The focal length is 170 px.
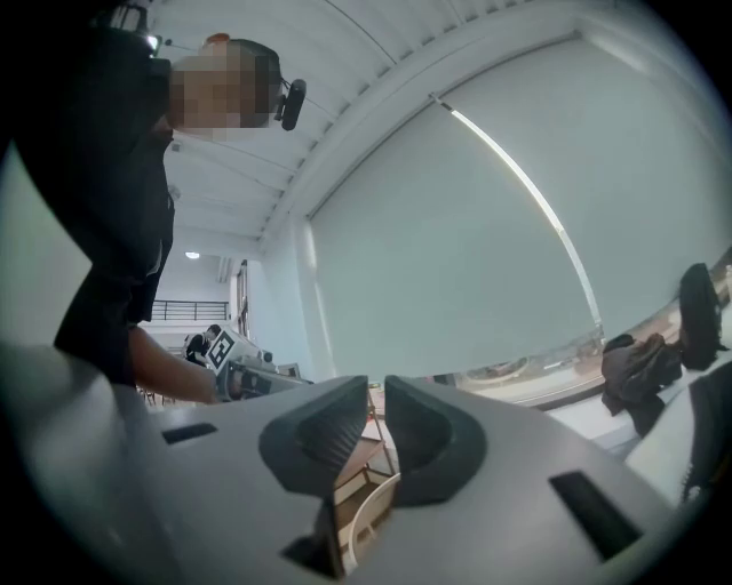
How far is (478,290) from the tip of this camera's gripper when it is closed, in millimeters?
857

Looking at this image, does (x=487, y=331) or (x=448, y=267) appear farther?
(x=448, y=267)

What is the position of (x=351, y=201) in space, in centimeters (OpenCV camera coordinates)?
(-17.4, -79.5, 142.8)

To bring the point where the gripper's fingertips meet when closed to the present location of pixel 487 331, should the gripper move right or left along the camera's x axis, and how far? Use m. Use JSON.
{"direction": "right", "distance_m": 0.569}

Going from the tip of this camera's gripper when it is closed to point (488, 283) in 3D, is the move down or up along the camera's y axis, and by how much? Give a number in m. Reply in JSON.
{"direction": "up", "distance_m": 0.087}

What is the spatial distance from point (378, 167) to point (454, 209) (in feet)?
2.626

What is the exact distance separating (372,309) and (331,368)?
0.688 metres

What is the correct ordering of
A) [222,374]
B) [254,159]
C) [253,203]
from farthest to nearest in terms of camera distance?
[253,203] > [254,159] > [222,374]

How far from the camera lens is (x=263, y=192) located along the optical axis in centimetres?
166.4

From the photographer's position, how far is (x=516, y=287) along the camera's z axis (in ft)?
2.155

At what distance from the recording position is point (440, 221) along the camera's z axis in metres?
0.915

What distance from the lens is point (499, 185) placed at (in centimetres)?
69.5

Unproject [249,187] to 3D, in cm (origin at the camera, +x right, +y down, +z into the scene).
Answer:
(-136.0, -115.7, 153.0)

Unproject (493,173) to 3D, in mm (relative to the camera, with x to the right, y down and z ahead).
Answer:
(659, -637, 706)

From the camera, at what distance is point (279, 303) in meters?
1.848

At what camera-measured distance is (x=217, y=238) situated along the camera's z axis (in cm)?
185.8

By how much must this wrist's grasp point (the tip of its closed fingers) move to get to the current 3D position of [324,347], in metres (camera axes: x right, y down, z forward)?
(-0.407, 0.450, 1.345)

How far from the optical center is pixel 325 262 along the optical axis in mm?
1629

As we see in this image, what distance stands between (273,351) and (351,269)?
1564mm

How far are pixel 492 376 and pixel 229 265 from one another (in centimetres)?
767.1

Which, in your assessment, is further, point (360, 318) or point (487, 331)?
point (360, 318)

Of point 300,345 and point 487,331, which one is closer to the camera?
point 487,331

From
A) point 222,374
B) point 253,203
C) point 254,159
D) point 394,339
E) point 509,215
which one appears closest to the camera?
point 222,374

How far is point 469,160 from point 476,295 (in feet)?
2.594

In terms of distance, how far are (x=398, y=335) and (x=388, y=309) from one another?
0.183 meters

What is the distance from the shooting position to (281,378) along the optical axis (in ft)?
0.666

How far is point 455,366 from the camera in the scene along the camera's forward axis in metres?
0.815
